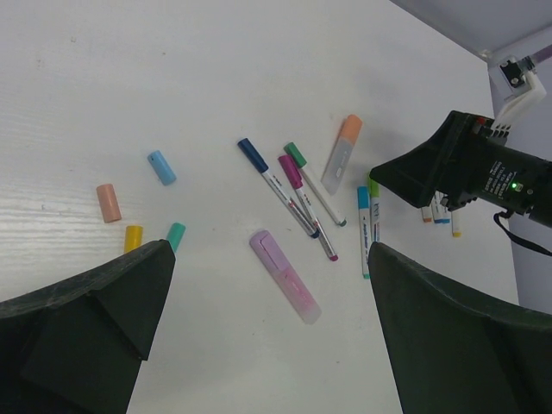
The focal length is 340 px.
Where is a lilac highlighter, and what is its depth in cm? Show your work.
Location: (263, 243)
Endpoints: (277, 283), (295, 270)
Size in pixels = √((295 - 277)² + (283 - 270)²) = 22 px
True size ≈ 2.4 cm
Depth = focal length · true size / size in pixels = 340 · 2.4 / 22 = 37.1 cm
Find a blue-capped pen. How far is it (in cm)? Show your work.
Location: (244, 144)
Endpoints: (241, 139), (315, 237)
Size in pixels = √((315 - 241)² + (237 - 139)²) = 123 px
True size ≈ 14.0 cm
Depth = focal length · true size / size in pixels = 340 · 14.0 / 123 = 38.7 cm
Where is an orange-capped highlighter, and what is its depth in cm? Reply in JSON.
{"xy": [341, 151], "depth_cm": 42.9}
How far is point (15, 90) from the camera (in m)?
0.253
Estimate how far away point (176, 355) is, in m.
0.294
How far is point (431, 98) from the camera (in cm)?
60.3
